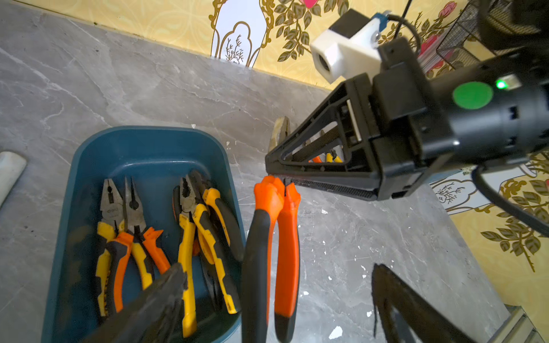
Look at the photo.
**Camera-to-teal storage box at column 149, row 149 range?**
27.5cm

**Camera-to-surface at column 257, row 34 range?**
51.0cm

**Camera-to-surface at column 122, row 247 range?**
20.1cm

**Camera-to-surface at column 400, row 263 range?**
40.8cm

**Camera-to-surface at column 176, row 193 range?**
26.6cm

